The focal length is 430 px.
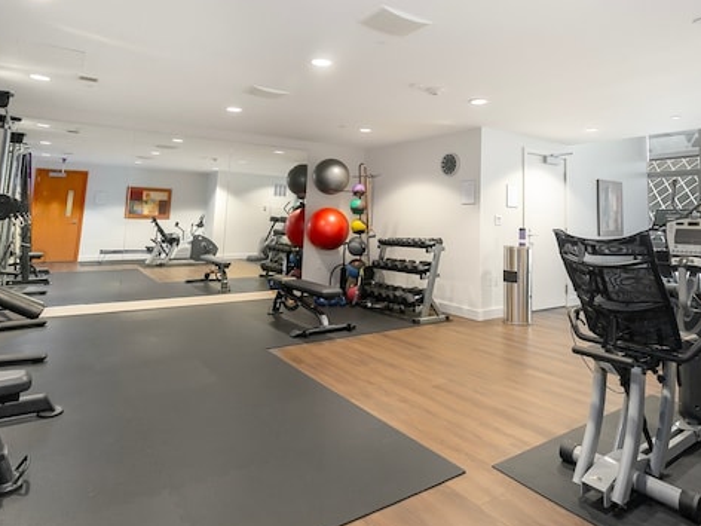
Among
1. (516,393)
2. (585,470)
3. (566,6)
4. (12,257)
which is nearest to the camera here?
(585,470)

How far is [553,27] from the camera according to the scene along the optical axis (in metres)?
2.57

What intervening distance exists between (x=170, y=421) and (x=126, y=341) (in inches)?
81.7

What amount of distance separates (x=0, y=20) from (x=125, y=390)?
8.51 feet

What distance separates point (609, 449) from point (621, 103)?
349cm

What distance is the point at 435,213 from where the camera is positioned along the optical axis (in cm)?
597

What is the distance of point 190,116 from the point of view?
5440 mm

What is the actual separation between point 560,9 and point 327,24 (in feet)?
4.61

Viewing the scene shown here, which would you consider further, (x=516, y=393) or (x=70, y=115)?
(x=70, y=115)

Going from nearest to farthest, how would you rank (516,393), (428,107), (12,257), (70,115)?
(516,393), (428,107), (70,115), (12,257)

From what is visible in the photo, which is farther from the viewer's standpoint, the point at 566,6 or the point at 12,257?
the point at 12,257

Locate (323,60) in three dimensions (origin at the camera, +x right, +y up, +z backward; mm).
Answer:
(-202, 1571, -3310)

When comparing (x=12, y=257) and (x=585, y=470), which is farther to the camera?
(x=12, y=257)

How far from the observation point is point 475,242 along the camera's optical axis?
536 cm

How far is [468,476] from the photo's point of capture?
6.53 ft

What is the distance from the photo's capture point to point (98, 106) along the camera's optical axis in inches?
202

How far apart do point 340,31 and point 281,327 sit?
3.21 meters

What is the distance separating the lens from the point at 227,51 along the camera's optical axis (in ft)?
10.7

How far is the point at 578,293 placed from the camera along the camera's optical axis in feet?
6.18

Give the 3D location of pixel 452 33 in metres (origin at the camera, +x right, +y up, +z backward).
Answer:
(0.67, 1.51, -2.74)

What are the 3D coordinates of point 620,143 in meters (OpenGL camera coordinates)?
(4.56, 2.02, -6.81)

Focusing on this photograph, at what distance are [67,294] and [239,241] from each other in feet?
8.62

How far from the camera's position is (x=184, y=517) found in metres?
1.74
